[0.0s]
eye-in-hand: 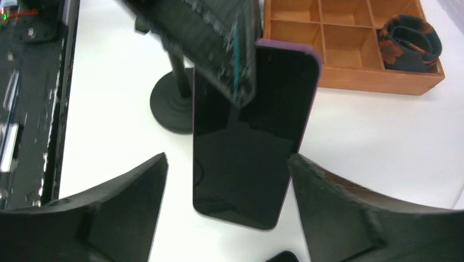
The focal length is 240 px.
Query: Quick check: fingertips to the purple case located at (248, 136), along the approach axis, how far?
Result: 12 mm
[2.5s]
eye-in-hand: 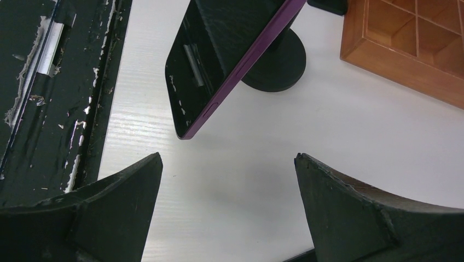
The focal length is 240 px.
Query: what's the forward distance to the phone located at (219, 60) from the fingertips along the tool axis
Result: 22 mm
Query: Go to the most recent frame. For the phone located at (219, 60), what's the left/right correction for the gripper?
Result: 4 mm to the left
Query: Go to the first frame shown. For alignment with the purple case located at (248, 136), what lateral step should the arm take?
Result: 13 mm to the right
